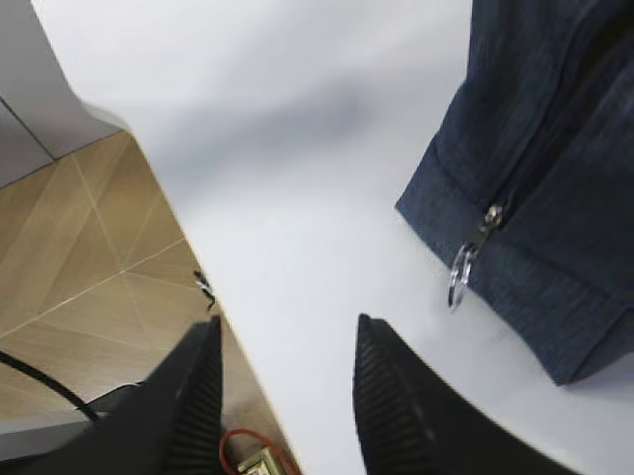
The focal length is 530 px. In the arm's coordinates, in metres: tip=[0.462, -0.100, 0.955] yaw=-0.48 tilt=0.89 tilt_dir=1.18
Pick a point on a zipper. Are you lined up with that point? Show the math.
Zipper: at (602, 48)
Going straight down, the gripper lands at: (316, 431)
Offset right in the image ≈ 0.086 m
Offset up in the image ≈ 0.075 m
Image right, in the arm's axes = (cos(yaw), sin(yaw)) = (cos(-0.48), sin(-0.48)) = (0.887, -0.462)
Image up, in the arm's axes = (-sin(yaw), cos(yaw)) = (0.462, 0.887)
Move = offset right * image right + offset up * image up = 0.086 * (0.887, -0.462) + 0.075 * (0.462, 0.887) = (0.111, 0.027) m
New position = tip + move = (0.462, -0.100) + (0.111, 0.027) = (0.573, -0.073) m
Distance to move = sqrt(0.111^2 + 0.027^2) = 0.114 m
Lined up (within 0.02 m)? 0.114 >= 0.02, so no
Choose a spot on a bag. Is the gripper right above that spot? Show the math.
Bag: at (520, 193)
Going straight down, the gripper lands at: (316, 431)
Offset right in the image ≈ 0.079 m
Offset up in the image ≈ 0.065 m
Image right, in the arm's axes = (cos(yaw), sin(yaw)) = (cos(-0.48), sin(-0.48)) = (0.887, -0.462)
Image up, in the arm's axes = (-sin(yaw), cos(yaw)) = (0.462, 0.887)
Move = offset right * image right + offset up * image up = 0.079 * (0.887, -0.462) + 0.065 * (0.462, 0.887) = (0.100, 0.021) m
New position = tip + move = (0.462, -0.100) + (0.100, 0.021) = (0.562, -0.079) m
Distance to move = sqrt(0.100^2 + 0.021^2) = 0.102 m
Lined up (within 0.02 m)? 0.102 >= 0.02, so no
